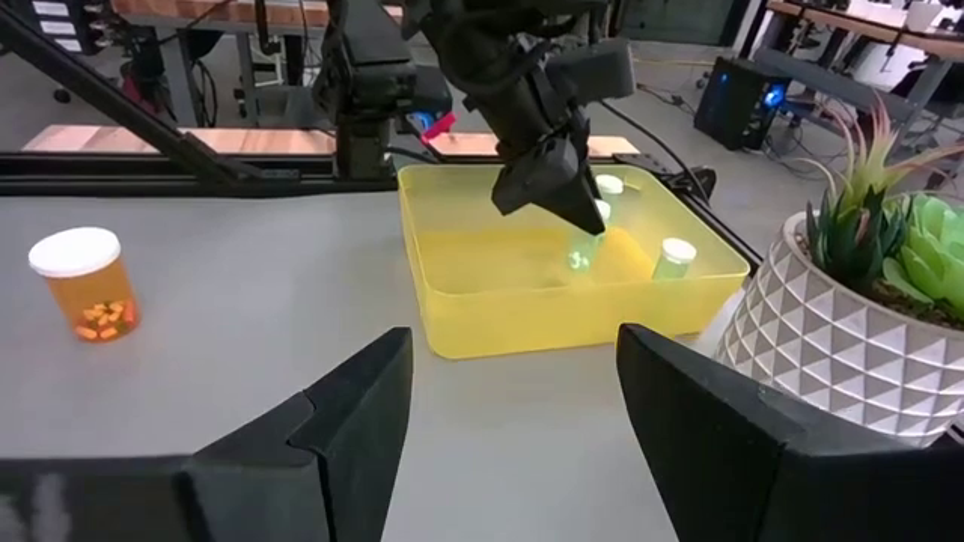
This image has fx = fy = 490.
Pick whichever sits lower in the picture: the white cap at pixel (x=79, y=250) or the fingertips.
the fingertips
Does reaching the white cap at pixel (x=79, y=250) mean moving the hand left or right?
left
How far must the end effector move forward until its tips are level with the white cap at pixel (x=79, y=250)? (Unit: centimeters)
19.1 cm
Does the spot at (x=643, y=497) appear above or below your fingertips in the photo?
below
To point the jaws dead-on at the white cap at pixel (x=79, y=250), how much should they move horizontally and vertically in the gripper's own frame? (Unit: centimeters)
26.1 cm to the left and 4.1 cm down
